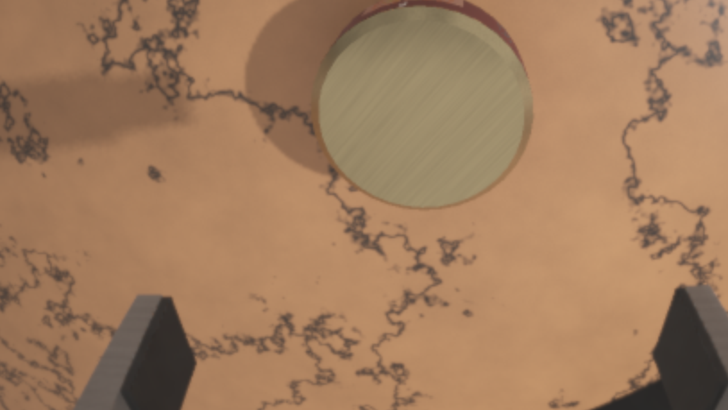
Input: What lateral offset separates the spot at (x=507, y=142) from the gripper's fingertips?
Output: 3.3 centimetres to the right, more or less.
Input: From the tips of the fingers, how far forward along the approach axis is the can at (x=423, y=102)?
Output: Roughly 11.2 centimetres ahead of the tips.
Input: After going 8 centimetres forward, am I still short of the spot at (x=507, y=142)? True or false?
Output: True.
